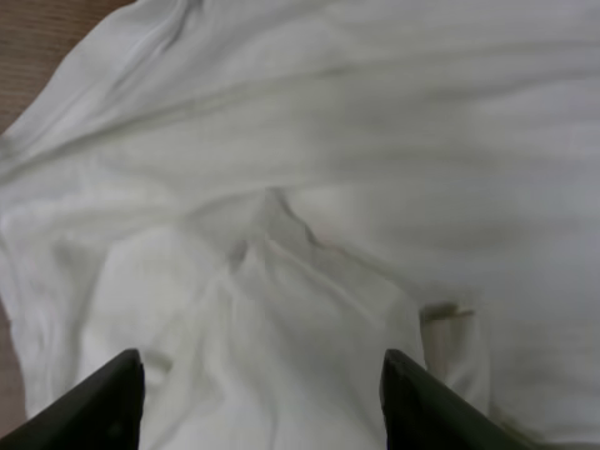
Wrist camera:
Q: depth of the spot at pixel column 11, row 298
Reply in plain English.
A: From the viewpoint of this photo, the spot at pixel column 11, row 298 is 166 mm away.
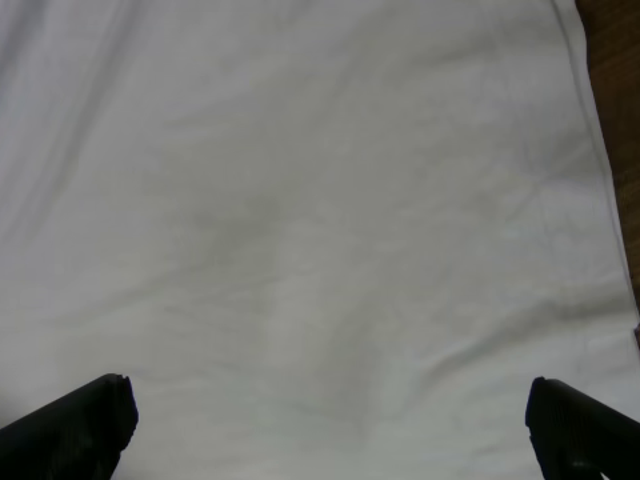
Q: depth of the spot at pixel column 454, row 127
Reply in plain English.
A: From the viewpoint of this photo, the spot at pixel column 454, row 127 is 194 mm away.
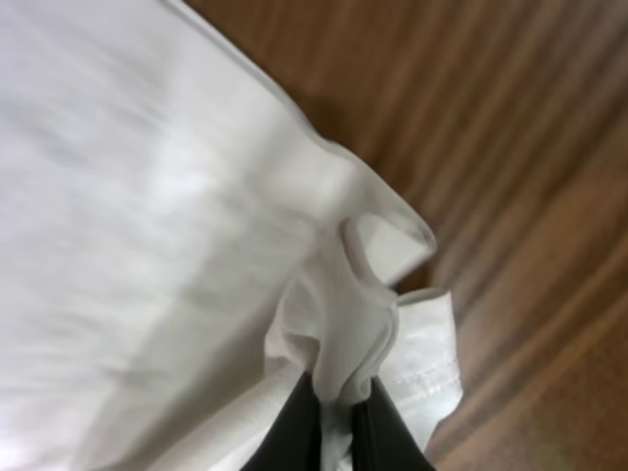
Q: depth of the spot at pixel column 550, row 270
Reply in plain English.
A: From the viewpoint of this photo, the spot at pixel column 550, row 270 is 120 mm away.
